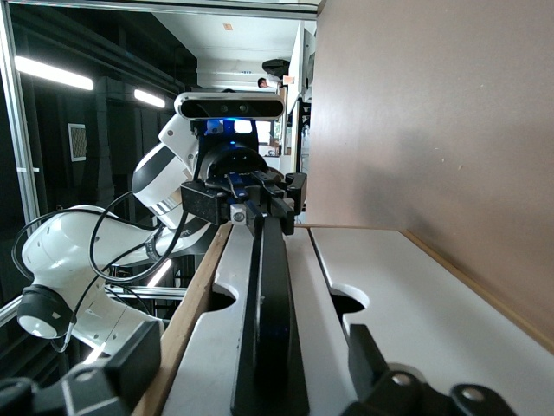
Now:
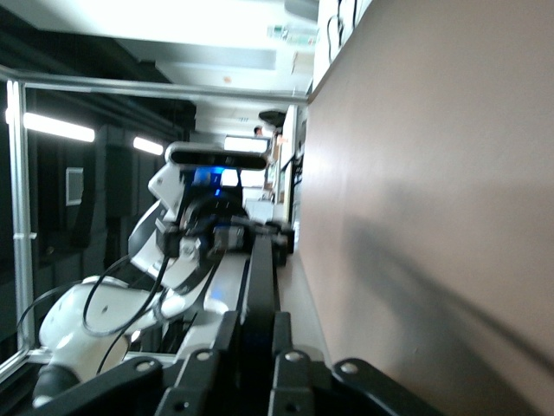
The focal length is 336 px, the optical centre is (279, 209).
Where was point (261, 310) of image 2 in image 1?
moved
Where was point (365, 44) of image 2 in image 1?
out of view
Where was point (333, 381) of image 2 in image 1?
on the gripper
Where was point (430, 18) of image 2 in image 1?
out of view
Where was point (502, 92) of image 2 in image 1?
out of view
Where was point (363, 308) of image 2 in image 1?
[389, 175]
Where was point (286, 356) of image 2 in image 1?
on the gripper
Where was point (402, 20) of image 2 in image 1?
out of view
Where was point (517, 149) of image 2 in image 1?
out of view
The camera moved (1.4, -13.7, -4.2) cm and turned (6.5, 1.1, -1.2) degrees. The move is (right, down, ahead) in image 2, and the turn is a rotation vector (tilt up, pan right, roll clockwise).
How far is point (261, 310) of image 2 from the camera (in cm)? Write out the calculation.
Match in image 1: it moved, so can't triangulate
Estimated depth ≈ 14.8 cm
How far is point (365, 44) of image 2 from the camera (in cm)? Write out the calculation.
Match in image 1: out of view, so can't triangulate
Estimated depth ≈ 56.7 cm
